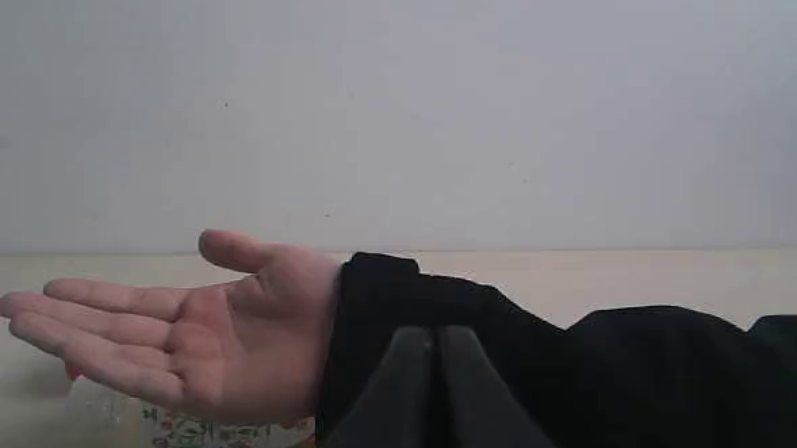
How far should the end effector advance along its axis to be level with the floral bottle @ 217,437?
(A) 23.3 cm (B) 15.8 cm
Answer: (A) 23.3 cm
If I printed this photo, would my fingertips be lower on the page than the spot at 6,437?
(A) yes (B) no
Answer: (B) no
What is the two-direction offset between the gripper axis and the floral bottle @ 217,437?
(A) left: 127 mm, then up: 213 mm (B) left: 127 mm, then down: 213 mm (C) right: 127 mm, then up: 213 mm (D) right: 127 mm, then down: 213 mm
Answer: (B) left: 127 mm, then down: 213 mm
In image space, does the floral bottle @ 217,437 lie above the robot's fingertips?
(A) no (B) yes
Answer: (A) no
